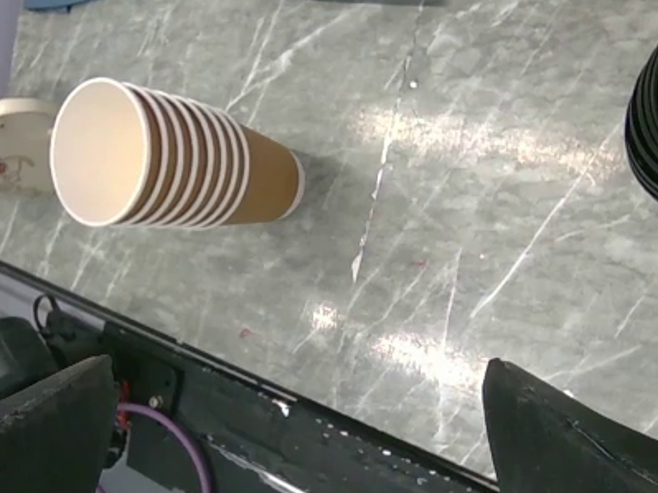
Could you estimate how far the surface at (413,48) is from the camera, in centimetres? I'd say 48.7cm.
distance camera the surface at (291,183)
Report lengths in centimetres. The camera is 50.8cm from the surface at (291,183).
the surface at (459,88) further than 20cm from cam Yes
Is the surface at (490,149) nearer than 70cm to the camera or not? Yes
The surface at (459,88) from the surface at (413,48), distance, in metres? It's about 0.049m.
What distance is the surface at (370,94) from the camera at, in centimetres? Estimated at 50.4cm.
